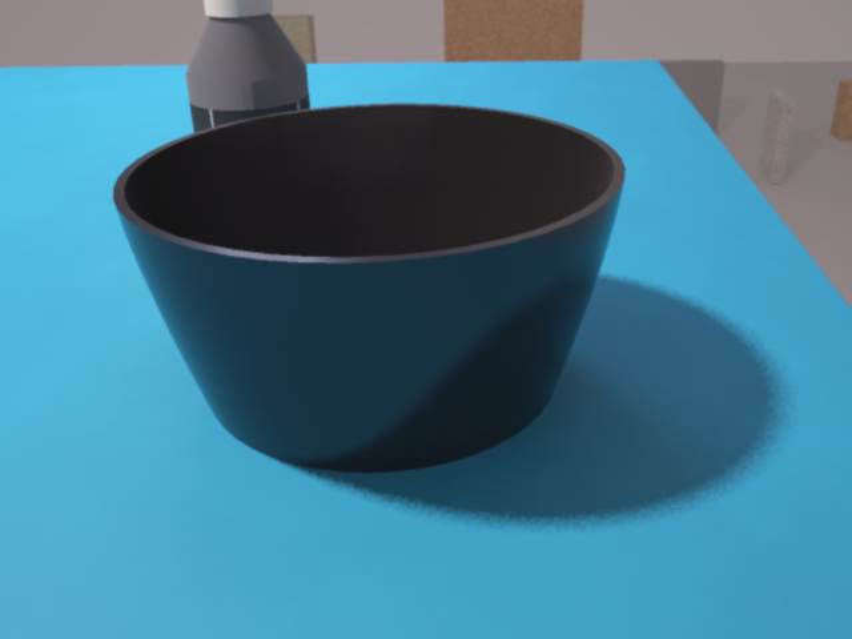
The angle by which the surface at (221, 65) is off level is 59 deg.
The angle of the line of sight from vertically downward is 63 deg.
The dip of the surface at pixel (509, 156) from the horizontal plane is 79 deg.
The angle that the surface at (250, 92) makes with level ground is 90 deg.
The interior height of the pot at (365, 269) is 8cm.
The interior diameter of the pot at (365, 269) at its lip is 16cm.
